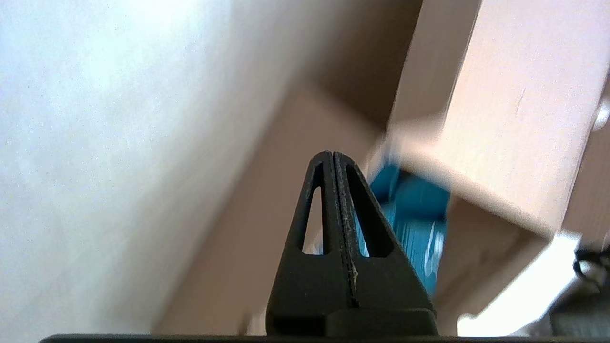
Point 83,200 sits 0.216 meters from the camera.
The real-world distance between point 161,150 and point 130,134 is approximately 0.022 meters.
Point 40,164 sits 0.190 meters from the camera.
